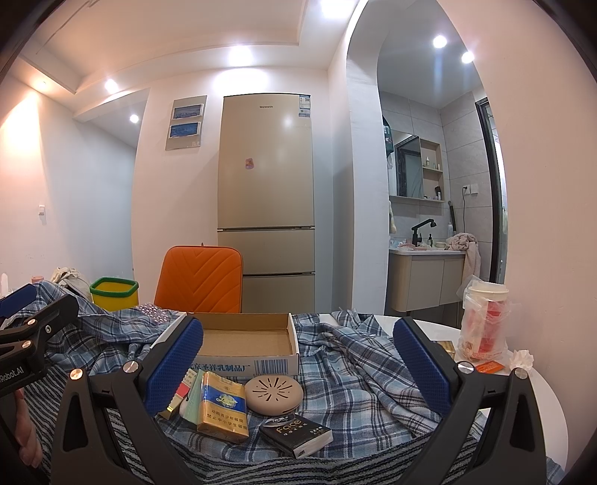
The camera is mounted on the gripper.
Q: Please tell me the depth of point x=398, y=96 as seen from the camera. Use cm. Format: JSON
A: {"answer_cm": 168.8}
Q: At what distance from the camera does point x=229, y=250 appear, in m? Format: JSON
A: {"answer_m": 0.656}
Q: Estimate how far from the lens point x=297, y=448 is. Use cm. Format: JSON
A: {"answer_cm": 14.5}
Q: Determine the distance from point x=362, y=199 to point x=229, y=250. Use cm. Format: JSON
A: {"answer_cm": 92.1}
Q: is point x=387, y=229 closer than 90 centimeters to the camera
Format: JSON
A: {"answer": false}
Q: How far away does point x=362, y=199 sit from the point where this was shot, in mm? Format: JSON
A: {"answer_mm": 1299}
